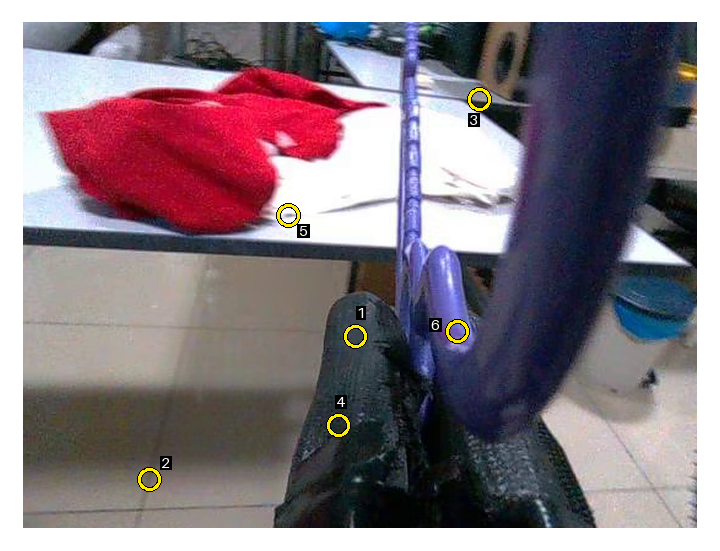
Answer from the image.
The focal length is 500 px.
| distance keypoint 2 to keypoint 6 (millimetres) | 1077 |
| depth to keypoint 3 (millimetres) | 1131 |
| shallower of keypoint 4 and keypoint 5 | keypoint 4 |
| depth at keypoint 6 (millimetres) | 68 |
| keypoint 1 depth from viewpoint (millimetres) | 76 |
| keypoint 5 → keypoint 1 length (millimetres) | 375 |
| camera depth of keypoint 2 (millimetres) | 978 |
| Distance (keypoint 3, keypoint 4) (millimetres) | 1178 |
